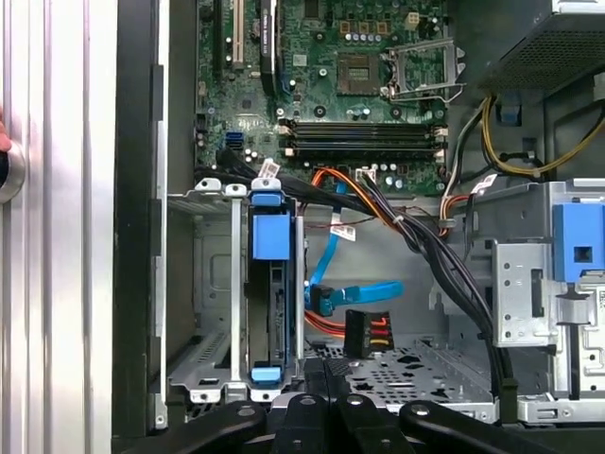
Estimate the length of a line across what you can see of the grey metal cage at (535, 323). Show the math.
Actual span ≈ 14.1 cm
Opposite edges: (535, 183), (535, 423)
Span in pixels = 423 − 183 = 240 px
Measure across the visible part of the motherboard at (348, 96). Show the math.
Actual span ≈ 23.9 cm
Opposite edges: (197, 94), (446, 98)
Span in pixels = √((446 − 197)² + (98 − 94)²) = 249 px
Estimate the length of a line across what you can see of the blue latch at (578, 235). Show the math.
Actual span ≈ 4.2 cm
Opposite edges: (578, 202), (578, 276)
Span in pixels = 276 − 202 = 74 px
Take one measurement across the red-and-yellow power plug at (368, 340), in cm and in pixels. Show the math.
Actual span ≈ 2.3 cm
Opposite edges: (368, 357), (370, 312)
Span in pixels = √((370 − 368)² + (357 − 312)²) = 45 px
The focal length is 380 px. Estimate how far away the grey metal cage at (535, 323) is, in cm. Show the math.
Depth = focal length × actual span ÷ span in pixels = 380 × 14.1 ÷ 240 = 22.3 cm
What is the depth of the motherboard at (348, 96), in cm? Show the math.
Depth = focal length × actual span ÷ span in pixels = 380 × 23.9 ÷ 249 = 36.5 cm
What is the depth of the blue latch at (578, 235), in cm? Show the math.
Depth = focal length × actual span ÷ span in pixels = 380 × 4.2 ÷ 74 = 21.6 cm
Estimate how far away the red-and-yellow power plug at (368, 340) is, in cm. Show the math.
Depth = focal length × actual span ÷ span in pixels = 380 × 2.3 ÷ 45 = 19.4 cm
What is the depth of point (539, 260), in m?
0.219
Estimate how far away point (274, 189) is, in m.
0.220
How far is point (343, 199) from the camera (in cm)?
30.8
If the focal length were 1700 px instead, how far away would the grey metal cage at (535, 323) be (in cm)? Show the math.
Depth = focal length × actual span ÷ span in pixels = 1700 × 14.1 ÷ 240 = 99.9 cm
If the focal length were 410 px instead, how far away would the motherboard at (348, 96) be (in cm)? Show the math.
Depth = focal length × actual span ÷ span in pixels = 410 × 23.9 ÷ 249 = 39.4 cm
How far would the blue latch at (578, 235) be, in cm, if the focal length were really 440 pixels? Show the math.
Depth = focal length × actual span ÷ span in pixels = 440 × 4.2 ÷ 74 = 25.0 cm
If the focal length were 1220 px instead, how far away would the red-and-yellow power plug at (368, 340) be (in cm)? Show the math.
Depth = focal length × actual span ÷ span in pixels = 1220 × 2.3 ÷ 45 = 62.4 cm
